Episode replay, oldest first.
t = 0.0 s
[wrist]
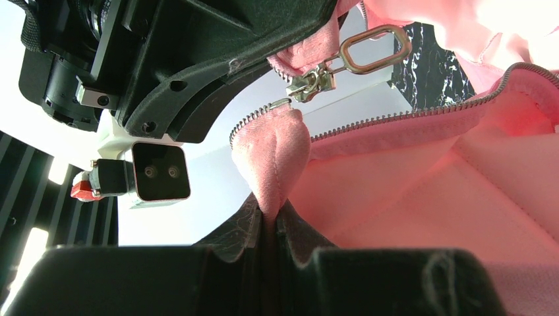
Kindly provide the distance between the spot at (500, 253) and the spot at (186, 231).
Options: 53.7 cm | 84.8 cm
84.8 cm
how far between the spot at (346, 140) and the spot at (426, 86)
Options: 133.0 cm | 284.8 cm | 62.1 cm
62.1 cm
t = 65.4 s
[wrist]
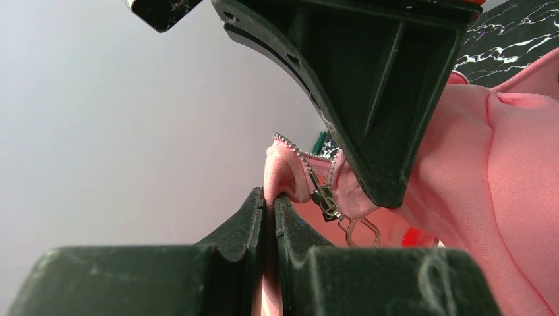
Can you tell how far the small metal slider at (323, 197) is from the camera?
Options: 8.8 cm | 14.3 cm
14.3 cm
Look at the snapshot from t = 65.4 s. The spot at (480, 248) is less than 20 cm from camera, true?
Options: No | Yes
Yes
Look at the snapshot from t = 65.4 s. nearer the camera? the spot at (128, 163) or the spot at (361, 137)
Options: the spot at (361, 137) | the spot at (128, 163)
the spot at (361, 137)
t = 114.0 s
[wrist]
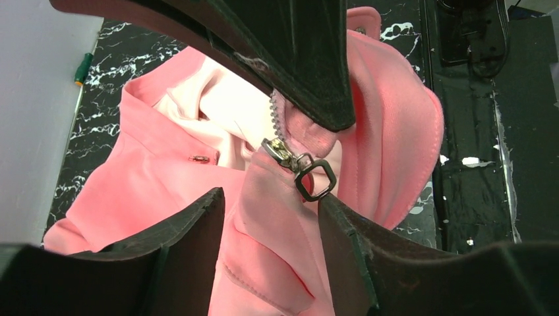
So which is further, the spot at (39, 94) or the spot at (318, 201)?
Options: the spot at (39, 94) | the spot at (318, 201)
the spot at (39, 94)
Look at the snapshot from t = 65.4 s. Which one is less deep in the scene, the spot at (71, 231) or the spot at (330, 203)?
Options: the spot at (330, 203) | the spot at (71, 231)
the spot at (330, 203)
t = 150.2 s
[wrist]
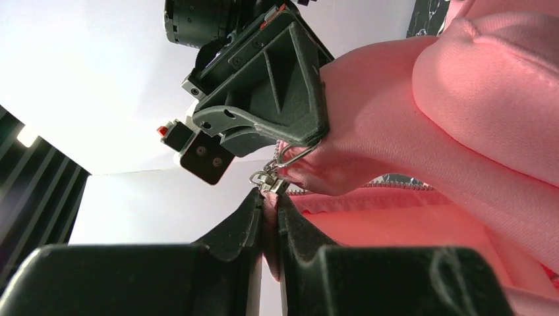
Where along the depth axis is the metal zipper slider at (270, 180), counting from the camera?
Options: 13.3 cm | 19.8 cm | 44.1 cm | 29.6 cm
13.3 cm
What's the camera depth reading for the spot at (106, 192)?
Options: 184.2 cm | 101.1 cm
101.1 cm
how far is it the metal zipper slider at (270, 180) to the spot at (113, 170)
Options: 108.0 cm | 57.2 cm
108.0 cm
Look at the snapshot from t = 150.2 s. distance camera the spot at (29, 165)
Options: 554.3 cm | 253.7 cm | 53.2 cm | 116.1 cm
253.7 cm
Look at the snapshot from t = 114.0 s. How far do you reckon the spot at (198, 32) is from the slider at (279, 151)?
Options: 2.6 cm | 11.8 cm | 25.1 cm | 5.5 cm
5.5 cm
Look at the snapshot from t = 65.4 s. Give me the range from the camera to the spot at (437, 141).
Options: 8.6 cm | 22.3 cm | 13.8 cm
13.8 cm
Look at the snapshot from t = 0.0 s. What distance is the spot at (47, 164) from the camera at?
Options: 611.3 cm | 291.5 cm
291.5 cm
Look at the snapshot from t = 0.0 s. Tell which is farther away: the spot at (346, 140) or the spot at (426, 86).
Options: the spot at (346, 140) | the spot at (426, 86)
the spot at (426, 86)
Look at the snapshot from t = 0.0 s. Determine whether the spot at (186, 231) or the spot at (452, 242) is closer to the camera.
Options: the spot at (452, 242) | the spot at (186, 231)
the spot at (452, 242)
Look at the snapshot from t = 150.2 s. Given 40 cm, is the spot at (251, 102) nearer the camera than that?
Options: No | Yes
Yes
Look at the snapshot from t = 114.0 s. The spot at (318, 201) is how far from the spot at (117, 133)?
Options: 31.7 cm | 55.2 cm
55.2 cm
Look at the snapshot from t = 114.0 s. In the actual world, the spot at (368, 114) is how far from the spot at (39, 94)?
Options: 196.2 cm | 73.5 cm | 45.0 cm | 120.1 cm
73.5 cm
